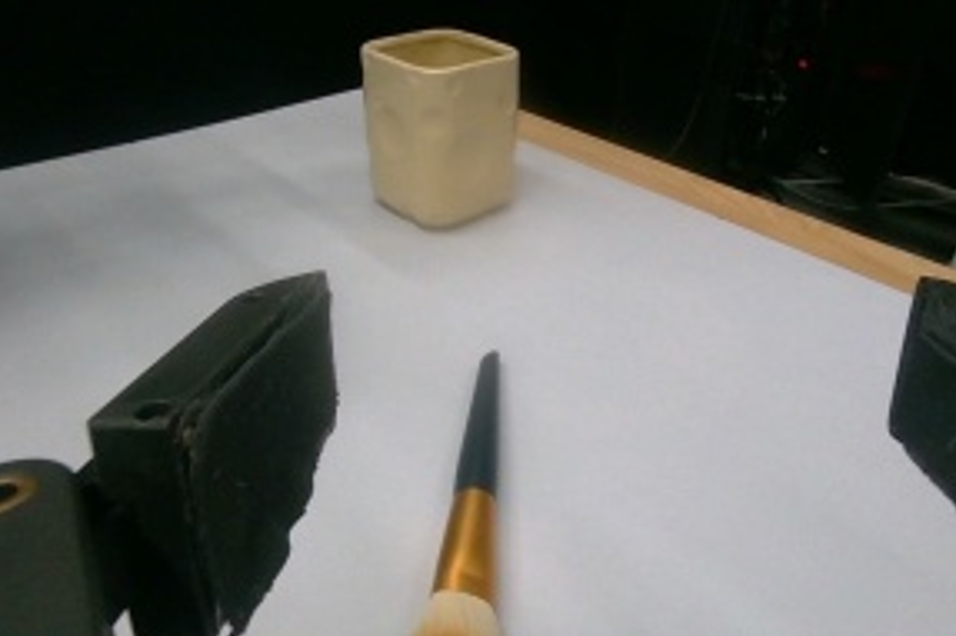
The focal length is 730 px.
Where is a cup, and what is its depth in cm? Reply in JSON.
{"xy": [438, 74], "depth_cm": 42.0}
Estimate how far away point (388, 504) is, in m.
0.291
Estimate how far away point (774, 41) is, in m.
1.921
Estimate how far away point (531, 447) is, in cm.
32.0
